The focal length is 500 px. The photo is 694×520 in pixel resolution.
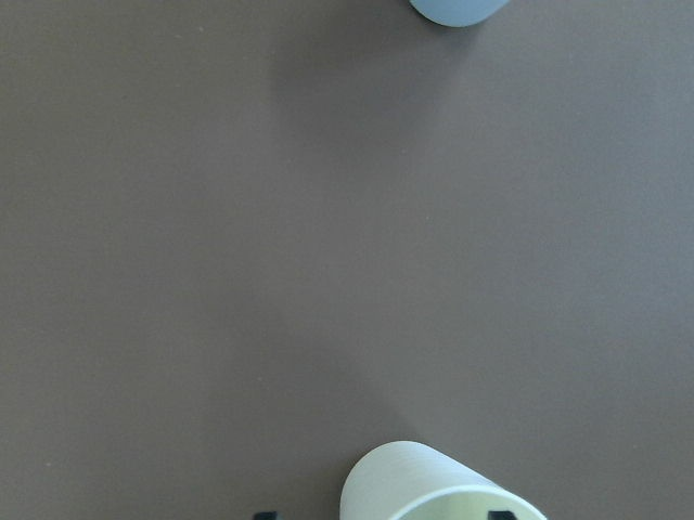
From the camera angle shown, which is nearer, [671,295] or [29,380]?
[29,380]

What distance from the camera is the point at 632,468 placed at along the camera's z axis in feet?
0.843

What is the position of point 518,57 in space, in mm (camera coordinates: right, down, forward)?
(88, -105, 259)

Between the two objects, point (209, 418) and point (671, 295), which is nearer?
point (209, 418)

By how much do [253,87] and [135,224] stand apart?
0.084 meters

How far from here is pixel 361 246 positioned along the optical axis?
0.242 meters

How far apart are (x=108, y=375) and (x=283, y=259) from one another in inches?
3.62

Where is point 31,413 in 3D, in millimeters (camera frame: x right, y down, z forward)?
(-136, 65, 217)

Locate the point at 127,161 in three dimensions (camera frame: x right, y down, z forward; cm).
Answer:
(-9.9, -4.6, 22.8)

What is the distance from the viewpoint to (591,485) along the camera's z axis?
0.253 meters

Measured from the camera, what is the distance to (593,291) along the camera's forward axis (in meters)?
0.259

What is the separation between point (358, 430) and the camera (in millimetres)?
237

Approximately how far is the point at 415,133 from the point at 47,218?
0.570 feet

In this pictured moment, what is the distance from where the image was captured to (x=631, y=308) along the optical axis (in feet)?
0.857

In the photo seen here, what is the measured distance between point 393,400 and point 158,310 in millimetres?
116

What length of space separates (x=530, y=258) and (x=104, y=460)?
220 mm

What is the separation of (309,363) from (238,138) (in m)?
0.111

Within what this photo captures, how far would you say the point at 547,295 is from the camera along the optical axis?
25.5 centimetres

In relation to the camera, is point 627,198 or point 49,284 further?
point 627,198

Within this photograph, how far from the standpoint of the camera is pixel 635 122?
26.7cm

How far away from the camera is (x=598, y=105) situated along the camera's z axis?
0.264m
